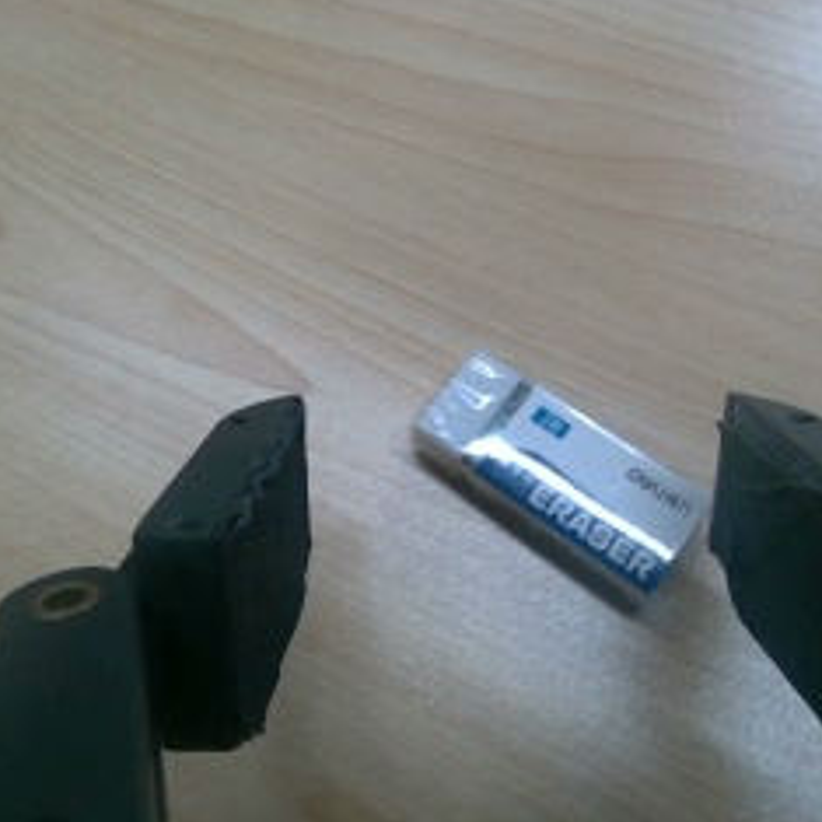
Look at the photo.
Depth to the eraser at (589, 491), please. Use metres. 0.111 metres
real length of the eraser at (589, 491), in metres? 0.043 metres
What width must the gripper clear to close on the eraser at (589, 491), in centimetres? 1.8 centimetres
